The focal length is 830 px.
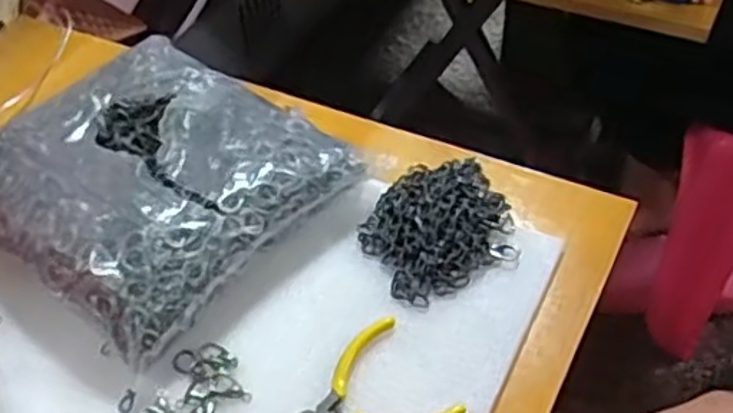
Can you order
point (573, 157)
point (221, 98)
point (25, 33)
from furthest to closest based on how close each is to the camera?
point (573, 157)
point (25, 33)
point (221, 98)

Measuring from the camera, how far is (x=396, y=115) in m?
1.33

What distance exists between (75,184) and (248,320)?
162mm

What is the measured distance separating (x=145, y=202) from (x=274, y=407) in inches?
6.29

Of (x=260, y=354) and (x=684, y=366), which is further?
(x=684, y=366)

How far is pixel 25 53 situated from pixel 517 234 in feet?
1.74

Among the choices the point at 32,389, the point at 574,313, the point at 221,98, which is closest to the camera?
the point at 32,389

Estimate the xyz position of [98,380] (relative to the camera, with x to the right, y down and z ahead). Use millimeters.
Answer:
(-168, 109, 521)

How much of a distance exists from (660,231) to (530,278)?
64.5 centimetres

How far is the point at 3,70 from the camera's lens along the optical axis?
807 millimetres

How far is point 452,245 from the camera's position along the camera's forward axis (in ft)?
1.87

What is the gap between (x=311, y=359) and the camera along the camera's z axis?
0.53 metres

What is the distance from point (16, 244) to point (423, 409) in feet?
0.96

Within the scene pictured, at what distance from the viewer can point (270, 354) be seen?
20.79 inches

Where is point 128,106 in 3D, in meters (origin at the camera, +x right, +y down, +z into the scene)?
(-0.187, -0.078, 0.657)

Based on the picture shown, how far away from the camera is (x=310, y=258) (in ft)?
1.92

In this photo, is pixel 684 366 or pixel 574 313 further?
pixel 684 366

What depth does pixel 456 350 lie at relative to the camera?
1.744ft

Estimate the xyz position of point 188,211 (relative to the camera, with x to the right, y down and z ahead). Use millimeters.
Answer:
(-115, 3, 541)

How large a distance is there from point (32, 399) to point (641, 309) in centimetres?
83.4

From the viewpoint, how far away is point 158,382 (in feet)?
1.70

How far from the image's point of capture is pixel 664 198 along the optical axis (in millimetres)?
1114

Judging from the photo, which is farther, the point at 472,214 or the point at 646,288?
the point at 646,288
